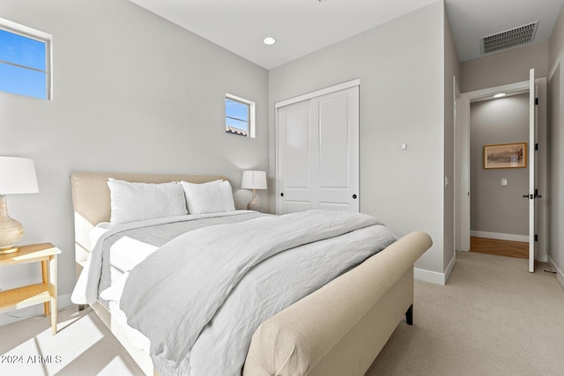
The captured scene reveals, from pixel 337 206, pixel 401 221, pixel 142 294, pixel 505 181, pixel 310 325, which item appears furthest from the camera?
pixel 505 181

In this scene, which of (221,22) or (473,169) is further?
(473,169)

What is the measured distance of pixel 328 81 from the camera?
3.62 metres

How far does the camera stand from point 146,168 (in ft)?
9.31

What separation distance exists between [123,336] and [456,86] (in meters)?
4.41

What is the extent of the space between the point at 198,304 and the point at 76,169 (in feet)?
7.18

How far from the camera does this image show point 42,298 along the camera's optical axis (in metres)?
1.84

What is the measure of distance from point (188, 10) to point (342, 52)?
1.93 m

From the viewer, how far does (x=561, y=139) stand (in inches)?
108

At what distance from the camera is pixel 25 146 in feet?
6.89

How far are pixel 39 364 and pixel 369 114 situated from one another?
3599 mm

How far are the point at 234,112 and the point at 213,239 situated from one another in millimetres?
3087

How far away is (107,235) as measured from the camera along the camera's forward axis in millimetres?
1880

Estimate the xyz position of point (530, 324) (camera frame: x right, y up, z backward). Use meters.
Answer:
(1.87, -1.03, -1.99)

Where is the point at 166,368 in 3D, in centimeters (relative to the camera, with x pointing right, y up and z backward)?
(-45, -70, -102)

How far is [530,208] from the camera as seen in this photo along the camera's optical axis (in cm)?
297

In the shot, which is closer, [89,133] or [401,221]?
[89,133]

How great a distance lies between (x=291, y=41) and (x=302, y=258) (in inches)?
128

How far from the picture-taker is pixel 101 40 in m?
2.51

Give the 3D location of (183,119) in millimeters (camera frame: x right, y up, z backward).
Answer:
(-1178, 824, -3170)

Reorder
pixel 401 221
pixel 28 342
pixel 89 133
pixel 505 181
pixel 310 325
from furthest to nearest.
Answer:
pixel 505 181
pixel 401 221
pixel 89 133
pixel 28 342
pixel 310 325

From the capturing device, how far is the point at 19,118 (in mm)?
2074

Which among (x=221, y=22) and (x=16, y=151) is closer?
(x=16, y=151)
